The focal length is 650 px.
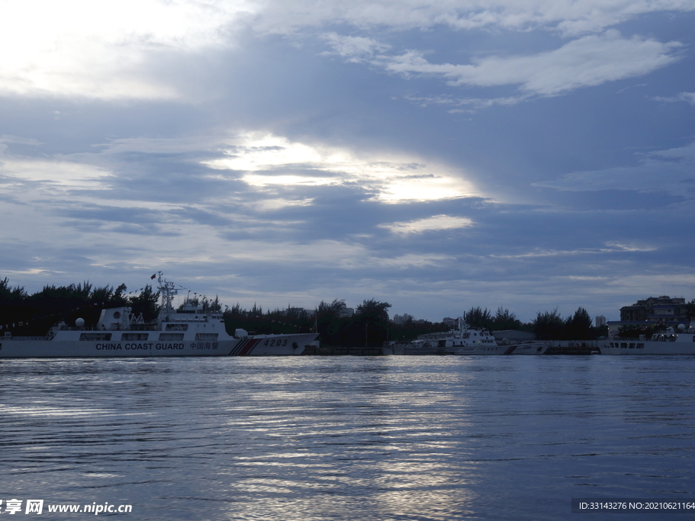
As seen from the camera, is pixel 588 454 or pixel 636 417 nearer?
pixel 588 454

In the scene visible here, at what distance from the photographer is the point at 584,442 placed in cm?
1679

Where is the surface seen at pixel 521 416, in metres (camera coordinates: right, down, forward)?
(5.99, 5.40, 22.20)

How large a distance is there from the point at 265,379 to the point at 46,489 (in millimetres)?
31529

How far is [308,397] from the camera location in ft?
99.1

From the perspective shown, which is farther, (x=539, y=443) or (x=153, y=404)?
(x=153, y=404)

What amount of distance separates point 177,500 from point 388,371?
43.3m

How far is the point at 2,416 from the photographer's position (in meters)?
22.7

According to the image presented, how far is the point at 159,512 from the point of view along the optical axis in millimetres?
10363

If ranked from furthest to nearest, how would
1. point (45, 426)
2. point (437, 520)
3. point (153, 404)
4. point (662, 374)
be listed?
point (662, 374) > point (153, 404) > point (45, 426) > point (437, 520)

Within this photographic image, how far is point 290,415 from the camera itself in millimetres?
23048

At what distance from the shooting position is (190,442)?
669 inches

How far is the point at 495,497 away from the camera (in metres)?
11.3

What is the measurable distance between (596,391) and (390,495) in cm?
2495

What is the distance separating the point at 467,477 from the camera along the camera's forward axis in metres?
12.8

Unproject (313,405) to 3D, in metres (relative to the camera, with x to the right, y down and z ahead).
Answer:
(-1.40, 5.93, 26.49)

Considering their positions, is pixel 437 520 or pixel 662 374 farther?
pixel 662 374

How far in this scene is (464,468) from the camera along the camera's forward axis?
13.6 metres

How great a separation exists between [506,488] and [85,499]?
294 inches

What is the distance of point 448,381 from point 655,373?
64.4 feet

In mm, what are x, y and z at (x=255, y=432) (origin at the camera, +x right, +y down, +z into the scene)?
(-2647, 4961, 18686)

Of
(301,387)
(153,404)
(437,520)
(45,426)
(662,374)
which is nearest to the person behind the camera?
(437,520)

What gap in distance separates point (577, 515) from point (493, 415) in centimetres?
1263
